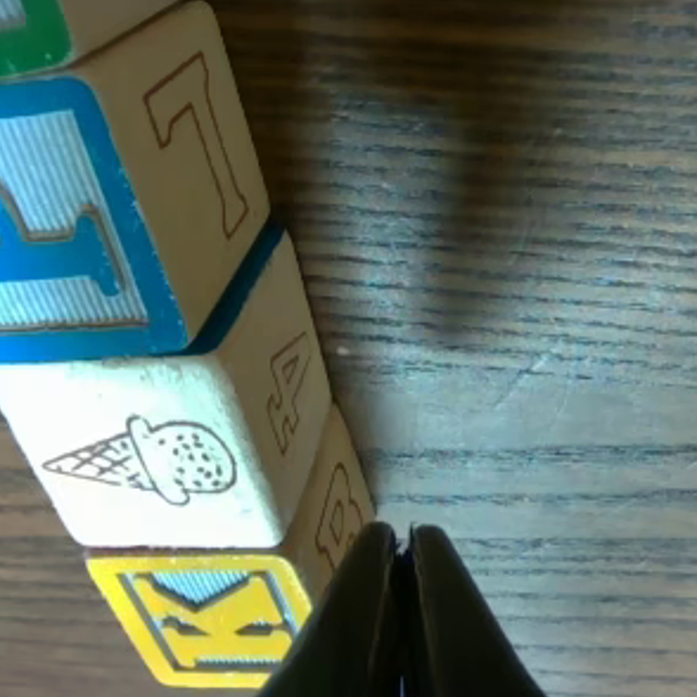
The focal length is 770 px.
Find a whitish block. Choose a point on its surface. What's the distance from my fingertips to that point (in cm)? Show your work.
Where the fingertips would meet: at (397, 568), depth ≈ 9.5 cm
Whitish block: at (171, 442), depth ≈ 8.8 cm
Ahead = object depth - fingertip depth = 8.8 - 9.5 = -0.7 cm
Right of the fingertips ≈ -2.6 cm
Down from the fingertips ≈ -1.7 cm
Distance = sqrt(ahead^2 + right^2 + down^2) = sqrt((-0.7)^2 + (-2.6)^2 + (-1.7)^2) = 3.2 cm
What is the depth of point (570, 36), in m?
0.087
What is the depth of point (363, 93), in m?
0.094
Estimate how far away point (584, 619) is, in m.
0.143
